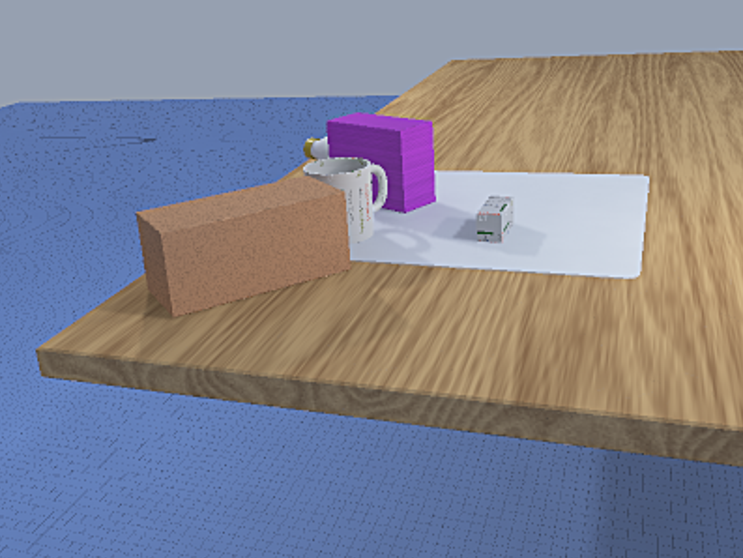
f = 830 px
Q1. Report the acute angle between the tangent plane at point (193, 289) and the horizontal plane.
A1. 90°.

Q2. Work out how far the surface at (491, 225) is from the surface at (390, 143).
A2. 16.8cm.

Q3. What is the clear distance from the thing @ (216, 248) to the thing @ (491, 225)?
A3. 14.0cm.

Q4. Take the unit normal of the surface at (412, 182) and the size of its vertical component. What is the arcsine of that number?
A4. 0°.

